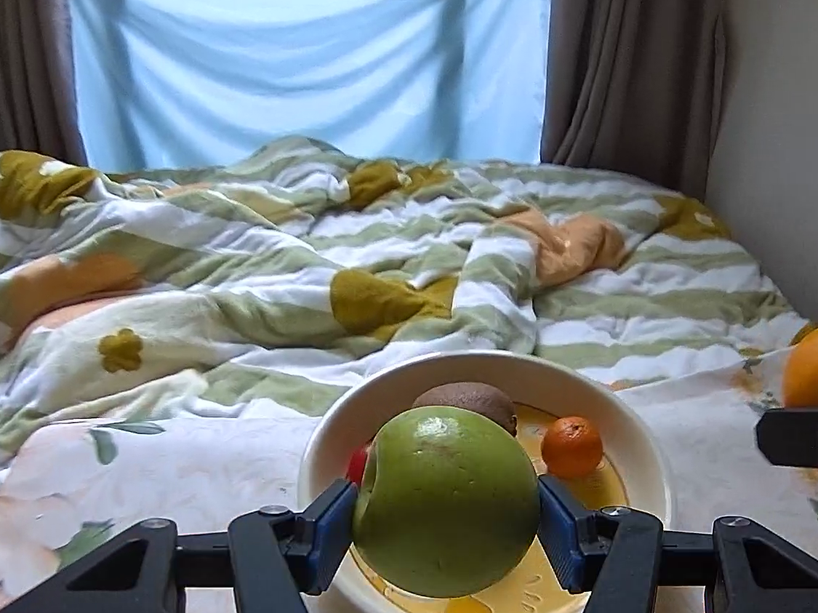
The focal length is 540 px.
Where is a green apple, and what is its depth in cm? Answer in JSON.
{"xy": [447, 502], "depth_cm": 11.8}
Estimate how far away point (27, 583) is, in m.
0.221
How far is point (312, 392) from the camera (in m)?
0.604
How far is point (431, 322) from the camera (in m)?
0.622
